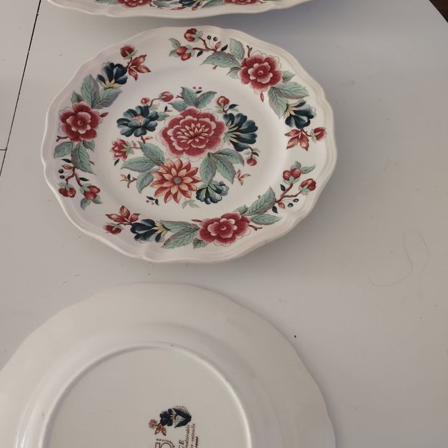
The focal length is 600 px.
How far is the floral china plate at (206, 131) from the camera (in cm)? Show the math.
Opposite edges: (42, 144), (336, 146)
Physical size ≈ 25.1 cm
Size in pixels = √((336 - 42)² + (146 - 144)²) = 294 px
Distance from the camera = focal length · physical size / size in pixels = 600 · 25.1 / 294 = 51.2 cm
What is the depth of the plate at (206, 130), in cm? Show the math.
Opposite edges: (41, 148), (336, 148)
Physical size ≈ 25.2 cm
Size in pixels = 336 - 41 = 295 px
Distance from the camera = focal length · physical size / size in pixels = 600 · 25.2 / 295 = 51.3 cm
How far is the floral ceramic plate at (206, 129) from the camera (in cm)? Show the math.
Opposite edges: (41, 149), (336, 147)
Physical size ≈ 25.2 cm
Size in pixels = √((336 - 41)² + (149 - 147)²) = 295 px
Distance from the camera = focal length · physical size / size in pixels = 600 · 25.2 / 295 = 51.3 cm
